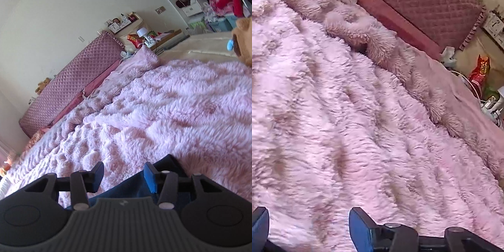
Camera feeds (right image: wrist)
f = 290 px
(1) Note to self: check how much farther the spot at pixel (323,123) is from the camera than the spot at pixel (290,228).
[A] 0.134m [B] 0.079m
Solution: A
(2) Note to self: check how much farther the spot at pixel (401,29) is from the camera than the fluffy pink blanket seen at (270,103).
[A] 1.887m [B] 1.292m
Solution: B
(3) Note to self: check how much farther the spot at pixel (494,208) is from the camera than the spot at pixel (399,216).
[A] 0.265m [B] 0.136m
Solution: A
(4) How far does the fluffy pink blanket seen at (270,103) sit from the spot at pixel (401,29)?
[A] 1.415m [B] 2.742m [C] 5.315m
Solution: A
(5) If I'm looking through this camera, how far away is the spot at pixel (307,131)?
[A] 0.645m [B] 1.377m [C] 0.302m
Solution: C
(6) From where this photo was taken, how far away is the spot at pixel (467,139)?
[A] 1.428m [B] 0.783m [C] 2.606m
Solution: B
